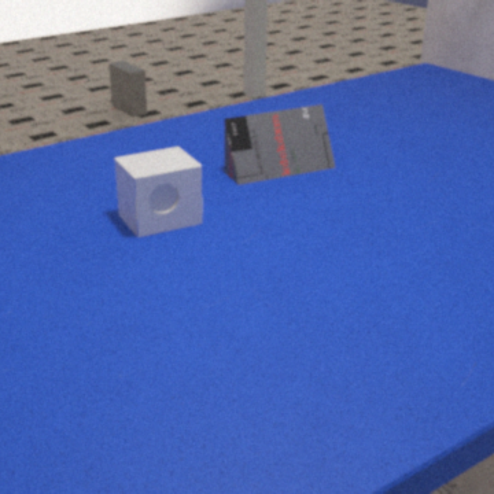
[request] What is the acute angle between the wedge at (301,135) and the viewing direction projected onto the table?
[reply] 64 degrees
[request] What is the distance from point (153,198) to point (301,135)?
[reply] 22 cm
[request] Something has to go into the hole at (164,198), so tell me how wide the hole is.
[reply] 3 cm
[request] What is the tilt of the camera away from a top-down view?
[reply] 62 degrees
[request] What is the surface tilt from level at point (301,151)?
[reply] 59 degrees
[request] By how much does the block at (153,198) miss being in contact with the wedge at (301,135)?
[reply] 7 cm
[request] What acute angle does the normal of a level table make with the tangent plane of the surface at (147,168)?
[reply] 89 degrees
